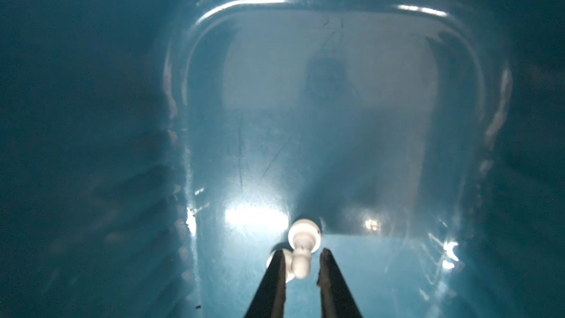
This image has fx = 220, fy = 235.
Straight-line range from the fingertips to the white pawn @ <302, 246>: 0.6 centimetres.
